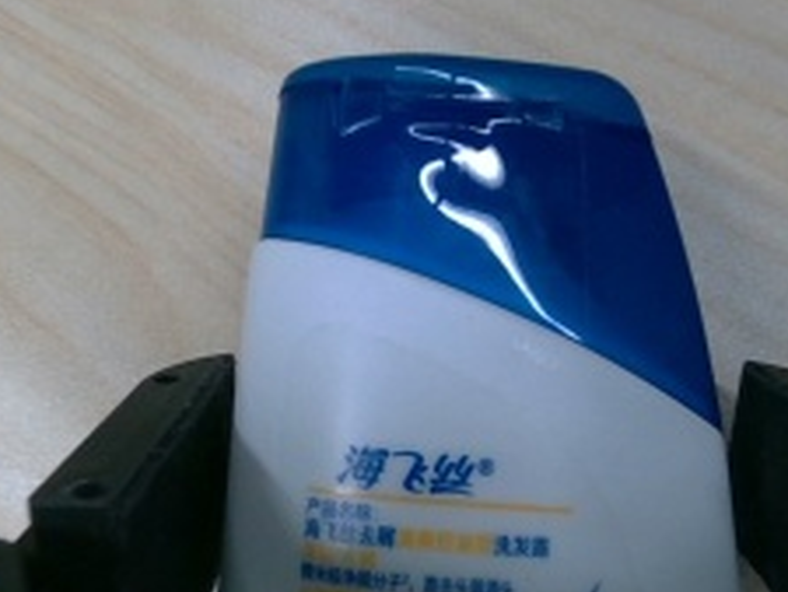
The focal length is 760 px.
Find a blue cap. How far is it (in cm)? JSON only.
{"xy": [464, 166], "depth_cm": 6.8}
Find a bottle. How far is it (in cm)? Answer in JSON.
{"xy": [478, 586], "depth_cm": 7.5}
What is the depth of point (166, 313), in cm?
11.1
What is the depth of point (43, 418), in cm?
11.0
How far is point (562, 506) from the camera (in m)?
0.073
